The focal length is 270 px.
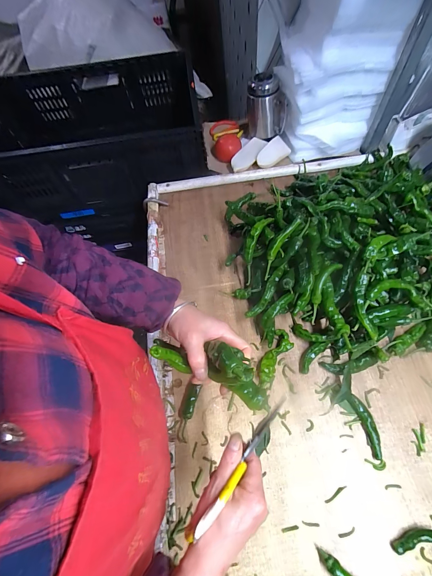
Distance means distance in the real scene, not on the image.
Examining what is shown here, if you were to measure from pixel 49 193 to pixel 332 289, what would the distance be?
31.42 inches

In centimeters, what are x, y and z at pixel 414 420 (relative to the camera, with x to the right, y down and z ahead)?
(34.4, 23.0, 45.1)

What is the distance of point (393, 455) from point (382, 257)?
346mm

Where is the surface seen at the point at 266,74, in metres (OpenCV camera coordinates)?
(0.127, -0.533, 0.699)

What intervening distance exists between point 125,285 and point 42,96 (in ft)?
3.168

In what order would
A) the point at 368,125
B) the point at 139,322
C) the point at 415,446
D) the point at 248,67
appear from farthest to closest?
the point at 248,67, the point at 368,125, the point at 415,446, the point at 139,322

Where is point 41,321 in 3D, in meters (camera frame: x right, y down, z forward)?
(-0.134, 0.026, 0.219)

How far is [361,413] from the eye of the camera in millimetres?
449

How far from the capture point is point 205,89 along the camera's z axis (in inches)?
38.92

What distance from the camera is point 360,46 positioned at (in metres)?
0.556

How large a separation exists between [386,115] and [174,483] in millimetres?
918

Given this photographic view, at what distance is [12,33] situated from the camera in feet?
4.838

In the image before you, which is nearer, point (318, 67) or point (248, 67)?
point (318, 67)

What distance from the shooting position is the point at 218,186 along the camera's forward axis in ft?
2.473

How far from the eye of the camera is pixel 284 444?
453mm

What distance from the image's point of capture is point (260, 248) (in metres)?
0.573

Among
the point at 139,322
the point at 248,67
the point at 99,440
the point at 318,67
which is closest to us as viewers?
the point at 99,440

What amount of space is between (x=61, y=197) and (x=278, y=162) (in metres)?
0.621

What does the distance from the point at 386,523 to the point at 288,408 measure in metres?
0.211

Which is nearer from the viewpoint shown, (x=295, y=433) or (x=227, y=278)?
(x=295, y=433)

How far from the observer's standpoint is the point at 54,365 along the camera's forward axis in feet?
0.636

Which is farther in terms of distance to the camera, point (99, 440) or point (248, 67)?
point (248, 67)

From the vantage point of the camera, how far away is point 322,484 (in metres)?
0.423
